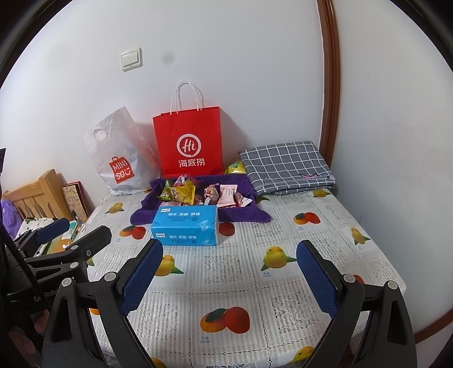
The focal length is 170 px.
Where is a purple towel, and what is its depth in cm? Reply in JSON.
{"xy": [250, 214], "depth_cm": 45.4}
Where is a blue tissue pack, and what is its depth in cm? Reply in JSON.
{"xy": [177, 225], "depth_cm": 37.0}
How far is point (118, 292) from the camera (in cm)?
5.9
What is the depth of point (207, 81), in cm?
54.5
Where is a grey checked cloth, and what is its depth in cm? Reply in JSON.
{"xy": [286, 168], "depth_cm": 63.5}
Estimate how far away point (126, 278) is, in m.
0.067
